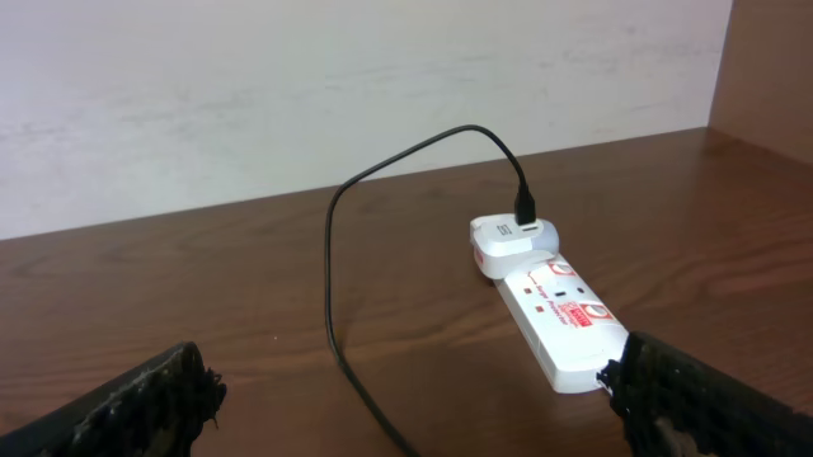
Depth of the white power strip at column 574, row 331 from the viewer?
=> 288 mm
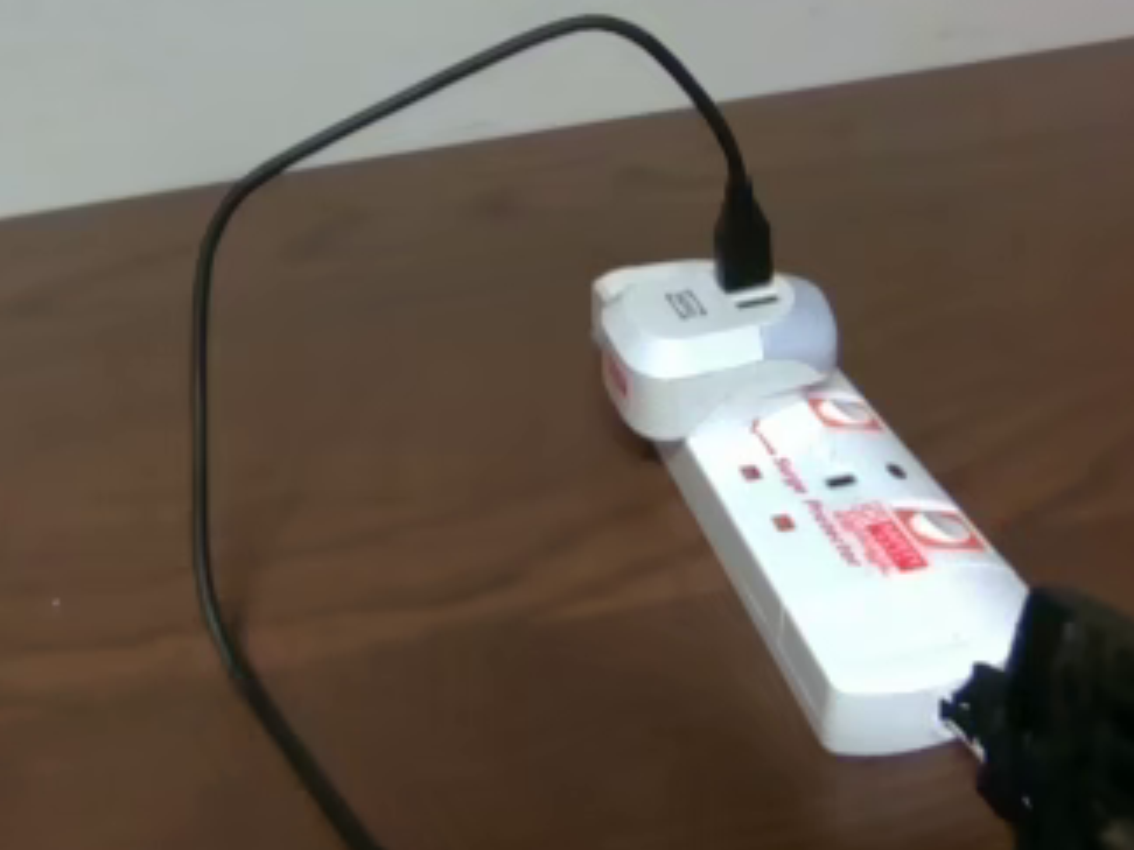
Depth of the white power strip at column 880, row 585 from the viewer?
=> 288 mm
